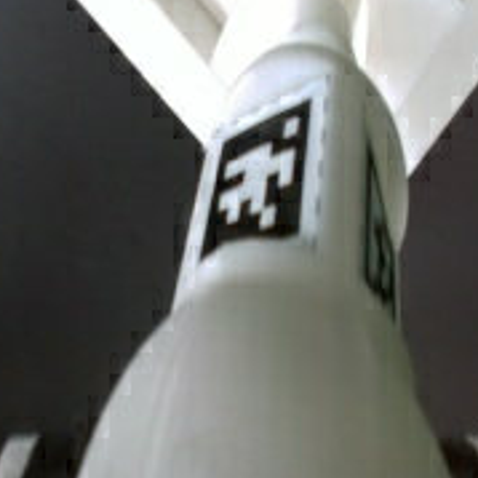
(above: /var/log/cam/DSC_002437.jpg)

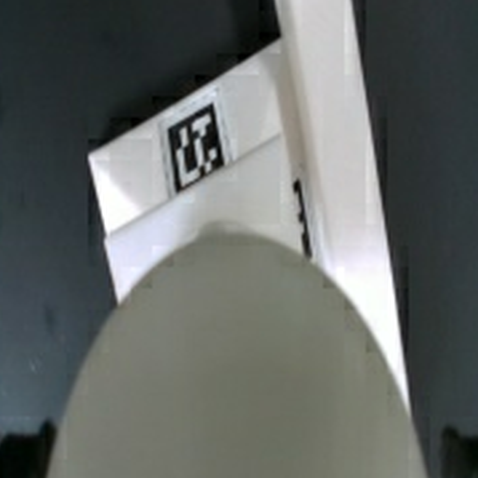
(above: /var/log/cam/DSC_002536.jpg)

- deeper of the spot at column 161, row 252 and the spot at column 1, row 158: The spot at column 1, row 158
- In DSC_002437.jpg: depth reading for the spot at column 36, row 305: 293 mm
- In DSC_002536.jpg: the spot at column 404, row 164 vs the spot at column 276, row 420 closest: The spot at column 276, row 420
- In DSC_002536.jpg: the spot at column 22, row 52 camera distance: 174 mm
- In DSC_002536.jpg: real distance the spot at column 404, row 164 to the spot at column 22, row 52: 166 mm
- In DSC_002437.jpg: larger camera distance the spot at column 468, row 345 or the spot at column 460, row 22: The spot at column 468, row 345
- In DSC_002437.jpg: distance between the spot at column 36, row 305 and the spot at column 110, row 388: 65 mm
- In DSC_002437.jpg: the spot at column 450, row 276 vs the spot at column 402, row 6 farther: The spot at column 450, row 276
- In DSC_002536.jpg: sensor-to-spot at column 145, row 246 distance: 123 mm
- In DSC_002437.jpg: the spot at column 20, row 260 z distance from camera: 278 mm
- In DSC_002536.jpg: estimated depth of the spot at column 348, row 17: 150 mm
